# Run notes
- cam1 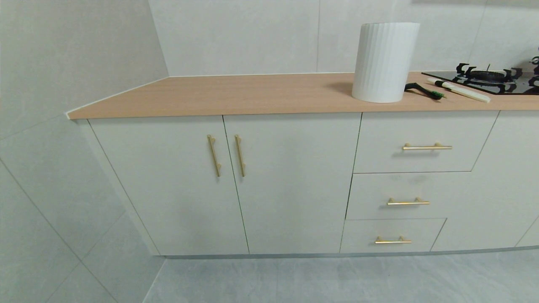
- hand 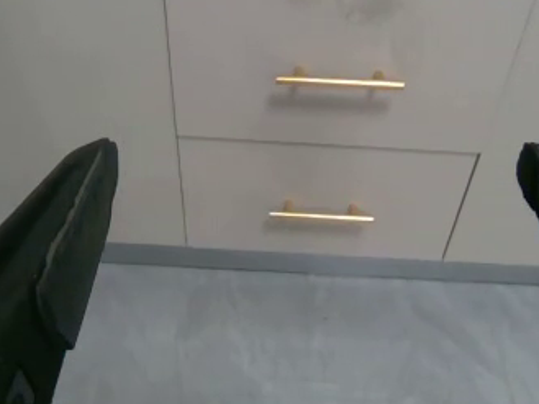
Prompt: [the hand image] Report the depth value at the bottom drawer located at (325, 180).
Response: 76 cm

